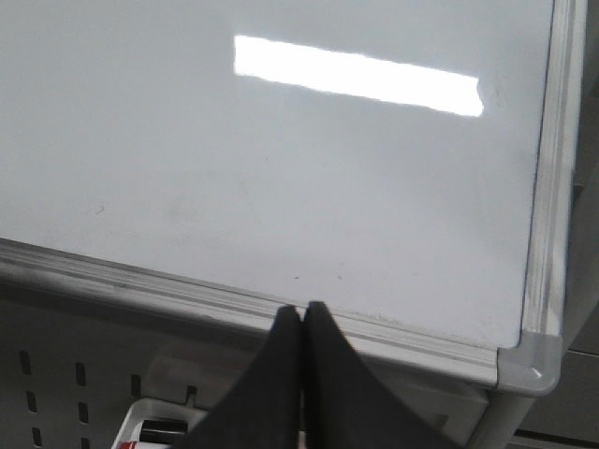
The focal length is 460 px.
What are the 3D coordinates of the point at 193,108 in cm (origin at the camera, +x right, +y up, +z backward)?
(-6.0, 5.8, -25.0)

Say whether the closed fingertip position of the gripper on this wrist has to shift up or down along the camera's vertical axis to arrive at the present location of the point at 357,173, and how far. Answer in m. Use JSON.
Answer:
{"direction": "up", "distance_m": 0.054}

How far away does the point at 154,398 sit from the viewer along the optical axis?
328mm

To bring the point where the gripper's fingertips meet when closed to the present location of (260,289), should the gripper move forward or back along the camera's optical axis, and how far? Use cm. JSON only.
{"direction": "forward", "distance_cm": 11.5}

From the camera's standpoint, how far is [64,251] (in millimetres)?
233

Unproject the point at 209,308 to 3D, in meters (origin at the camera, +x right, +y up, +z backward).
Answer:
(-0.046, -0.046, -0.227)

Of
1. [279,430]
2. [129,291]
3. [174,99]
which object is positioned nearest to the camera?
[279,430]

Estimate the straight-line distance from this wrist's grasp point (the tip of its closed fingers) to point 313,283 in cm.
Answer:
11.6

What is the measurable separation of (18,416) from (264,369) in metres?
0.363

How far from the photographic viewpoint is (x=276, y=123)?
0.819 feet

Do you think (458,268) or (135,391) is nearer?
(458,268)

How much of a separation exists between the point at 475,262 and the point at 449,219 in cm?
2.5

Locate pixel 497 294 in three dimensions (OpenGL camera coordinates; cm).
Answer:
(9.8, -4.0, -23.3)

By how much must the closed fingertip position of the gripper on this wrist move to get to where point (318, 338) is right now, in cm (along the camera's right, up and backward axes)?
(0.2, 0.6, 2.3)

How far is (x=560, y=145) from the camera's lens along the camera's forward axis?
0.246 metres

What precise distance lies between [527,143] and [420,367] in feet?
0.433

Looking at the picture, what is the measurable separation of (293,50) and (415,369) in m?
0.180

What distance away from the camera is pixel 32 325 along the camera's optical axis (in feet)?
0.958

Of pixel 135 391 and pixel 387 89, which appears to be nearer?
pixel 387 89

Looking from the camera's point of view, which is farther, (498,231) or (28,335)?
(28,335)

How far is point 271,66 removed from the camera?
10.07 inches

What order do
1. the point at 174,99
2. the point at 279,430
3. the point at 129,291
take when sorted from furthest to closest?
the point at 174,99 > the point at 129,291 > the point at 279,430

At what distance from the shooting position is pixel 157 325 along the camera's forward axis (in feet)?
0.913

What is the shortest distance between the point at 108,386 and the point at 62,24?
23.5cm

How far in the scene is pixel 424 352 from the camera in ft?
0.725

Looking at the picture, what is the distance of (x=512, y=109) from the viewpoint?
0.829 feet

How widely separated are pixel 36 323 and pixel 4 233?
84 millimetres
